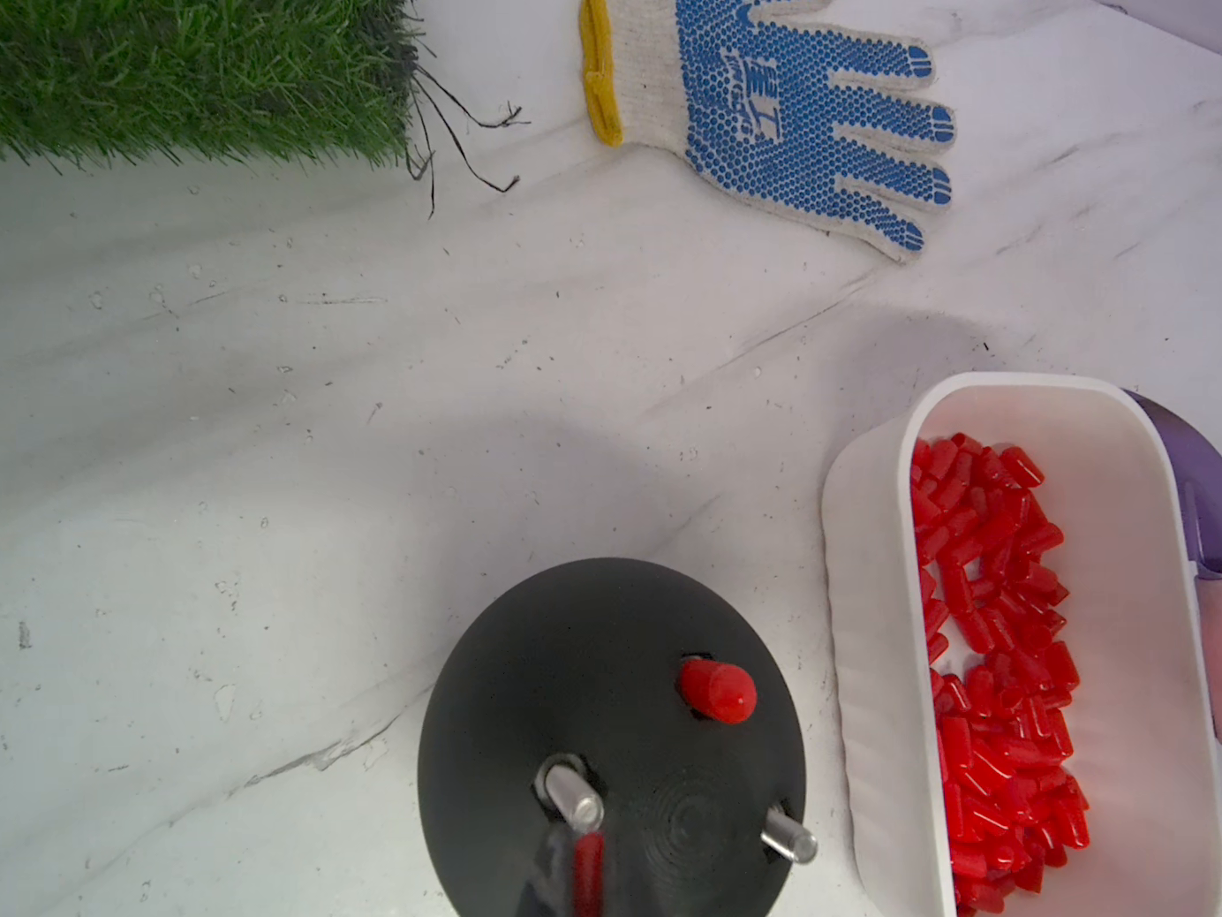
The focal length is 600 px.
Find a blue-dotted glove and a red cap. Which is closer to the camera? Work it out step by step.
Blue-dotted glove: pixel (765, 97), depth ~ 30.6 cm
Red cap: pixel (718, 690), depth ~ 13.4 cm
Comparison: 13.4 < 30.6
Answer: red cap
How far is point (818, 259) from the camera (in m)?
0.313
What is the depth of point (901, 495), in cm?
23.0
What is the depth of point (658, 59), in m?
0.285
